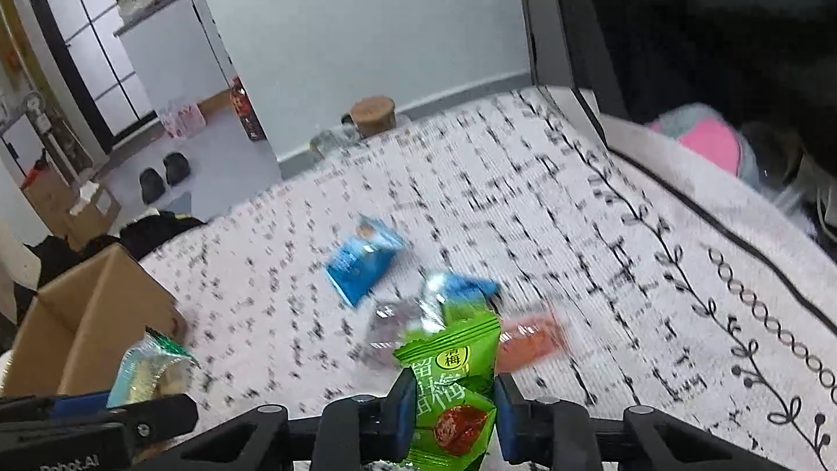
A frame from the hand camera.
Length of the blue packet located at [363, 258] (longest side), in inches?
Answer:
2.3 in
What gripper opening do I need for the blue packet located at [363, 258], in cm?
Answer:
3.5 cm
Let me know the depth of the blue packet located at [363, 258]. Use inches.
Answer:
11.4 in
